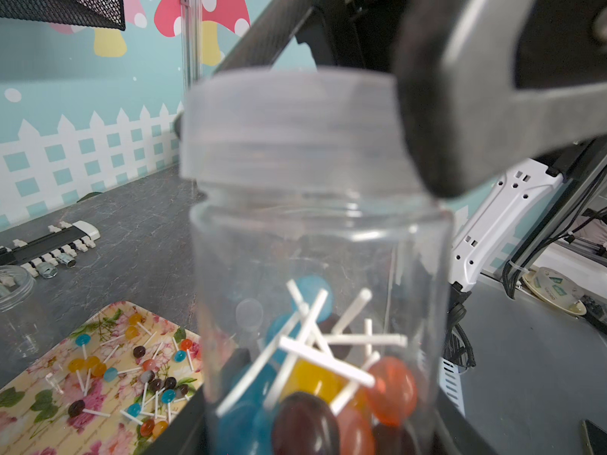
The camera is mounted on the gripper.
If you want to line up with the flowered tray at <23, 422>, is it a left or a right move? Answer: left
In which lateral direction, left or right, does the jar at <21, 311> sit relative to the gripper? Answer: left
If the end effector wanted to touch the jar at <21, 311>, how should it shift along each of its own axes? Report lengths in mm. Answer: left: 324 millimetres, then down: 121 millimetres, then forward: 144 millimetres
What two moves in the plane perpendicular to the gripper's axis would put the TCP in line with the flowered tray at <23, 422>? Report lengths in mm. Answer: left: 310 millimetres, then down: 211 millimetres
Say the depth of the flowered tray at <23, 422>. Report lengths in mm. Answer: 269 millimetres
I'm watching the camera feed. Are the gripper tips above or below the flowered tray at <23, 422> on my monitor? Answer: above
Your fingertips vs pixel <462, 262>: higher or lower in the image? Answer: lower
